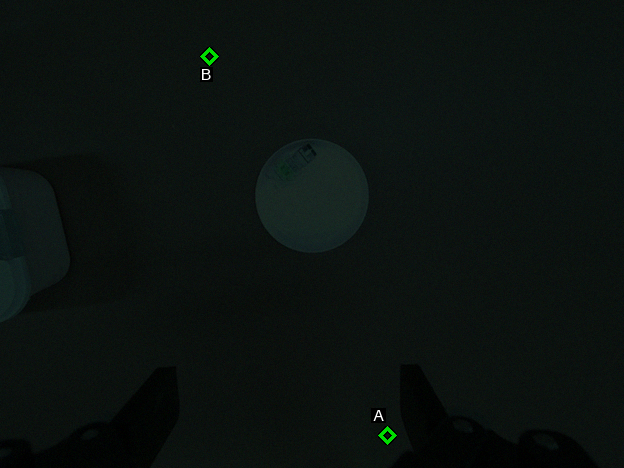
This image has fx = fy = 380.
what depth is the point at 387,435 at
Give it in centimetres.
About 69.3 cm.
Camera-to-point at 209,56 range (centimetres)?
About 60.3 cm.
